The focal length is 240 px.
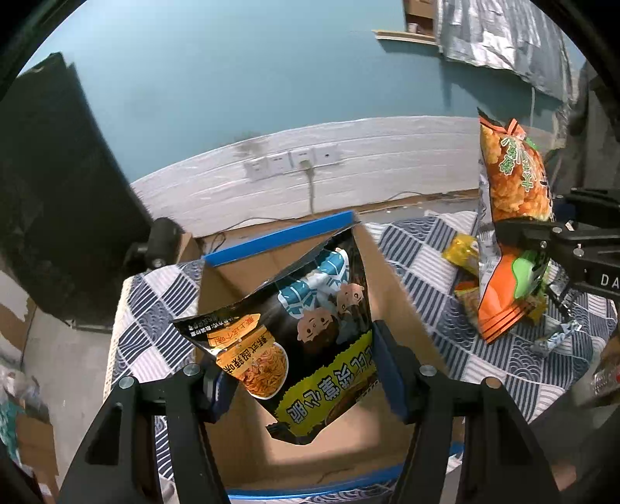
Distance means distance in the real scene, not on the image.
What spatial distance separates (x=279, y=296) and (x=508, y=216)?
0.479 feet

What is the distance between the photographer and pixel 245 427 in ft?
0.803

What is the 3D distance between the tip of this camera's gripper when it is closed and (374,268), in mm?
185

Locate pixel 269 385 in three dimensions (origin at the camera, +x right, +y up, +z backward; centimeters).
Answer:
(-1.6, -5.0, -8.6)

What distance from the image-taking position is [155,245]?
789 millimetres

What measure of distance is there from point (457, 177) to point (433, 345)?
3.339ft

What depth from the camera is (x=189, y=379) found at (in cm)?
6.9

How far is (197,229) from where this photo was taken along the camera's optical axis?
99.1 centimetres

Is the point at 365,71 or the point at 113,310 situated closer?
the point at 365,71

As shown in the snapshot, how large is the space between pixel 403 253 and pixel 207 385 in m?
0.367

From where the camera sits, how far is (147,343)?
1.179 ft

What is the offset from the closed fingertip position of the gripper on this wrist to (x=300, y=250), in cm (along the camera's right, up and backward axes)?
(-1.1, 5.1, -21.1)

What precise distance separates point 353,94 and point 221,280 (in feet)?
2.254

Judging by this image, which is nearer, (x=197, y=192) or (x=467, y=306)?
(x=467, y=306)

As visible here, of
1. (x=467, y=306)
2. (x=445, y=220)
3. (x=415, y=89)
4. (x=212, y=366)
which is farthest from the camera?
(x=415, y=89)

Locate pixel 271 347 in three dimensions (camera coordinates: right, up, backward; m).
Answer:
(-0.014, -0.033, -0.087)

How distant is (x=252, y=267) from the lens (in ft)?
1.150

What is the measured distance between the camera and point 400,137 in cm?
74.7

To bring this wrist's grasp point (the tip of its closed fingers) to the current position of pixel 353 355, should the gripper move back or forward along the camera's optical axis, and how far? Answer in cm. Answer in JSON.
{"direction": "back", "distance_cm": 2.5}

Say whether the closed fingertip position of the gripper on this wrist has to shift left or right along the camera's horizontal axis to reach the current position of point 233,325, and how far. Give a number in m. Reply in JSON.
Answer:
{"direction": "left", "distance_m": 0.028}

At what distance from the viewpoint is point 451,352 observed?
0.870ft

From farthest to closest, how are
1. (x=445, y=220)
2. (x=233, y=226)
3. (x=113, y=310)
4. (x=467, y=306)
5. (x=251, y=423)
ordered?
(x=233, y=226) → (x=113, y=310) → (x=445, y=220) → (x=467, y=306) → (x=251, y=423)

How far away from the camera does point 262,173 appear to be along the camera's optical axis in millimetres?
827

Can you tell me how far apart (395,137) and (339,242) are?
838mm

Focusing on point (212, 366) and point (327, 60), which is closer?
point (212, 366)

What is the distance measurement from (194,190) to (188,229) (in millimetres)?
221

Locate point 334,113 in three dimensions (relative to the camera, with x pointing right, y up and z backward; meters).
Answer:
(0.086, 0.488, -0.675)
